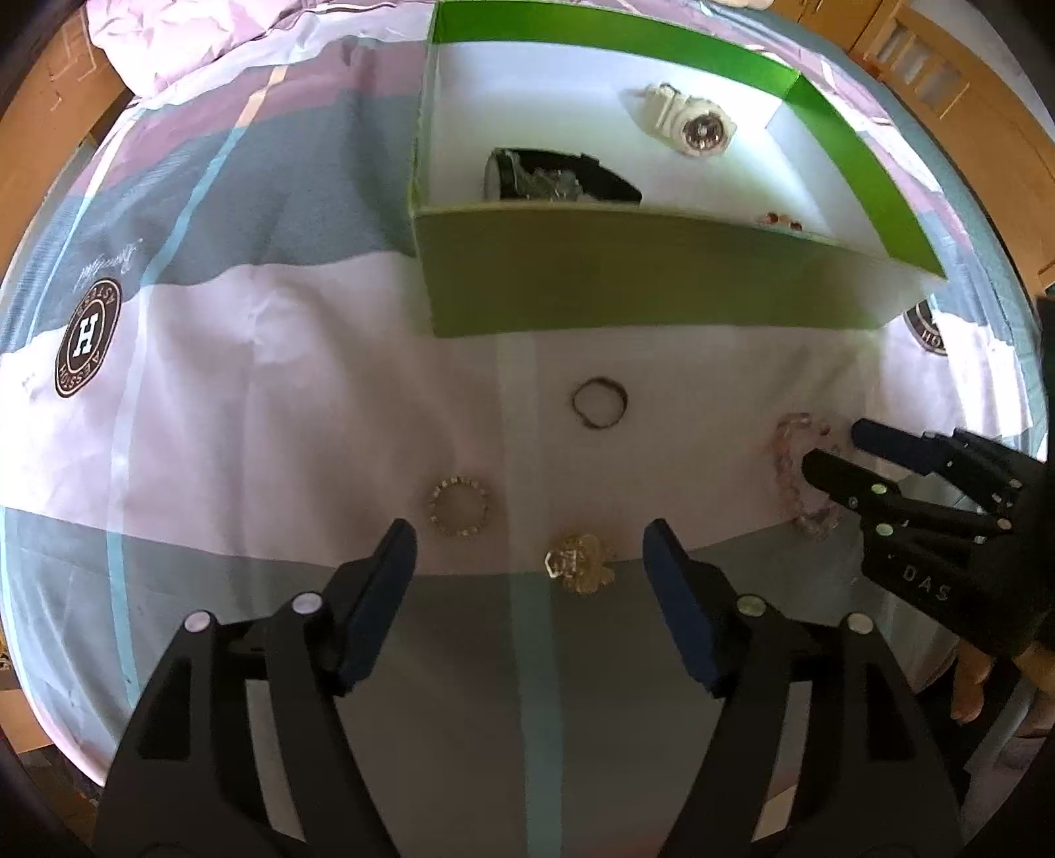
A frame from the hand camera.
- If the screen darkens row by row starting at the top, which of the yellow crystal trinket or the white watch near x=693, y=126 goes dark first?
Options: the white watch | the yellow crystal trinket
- the white watch
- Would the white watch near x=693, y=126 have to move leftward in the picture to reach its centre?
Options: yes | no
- yes
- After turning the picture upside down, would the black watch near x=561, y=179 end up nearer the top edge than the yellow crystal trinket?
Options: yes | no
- no
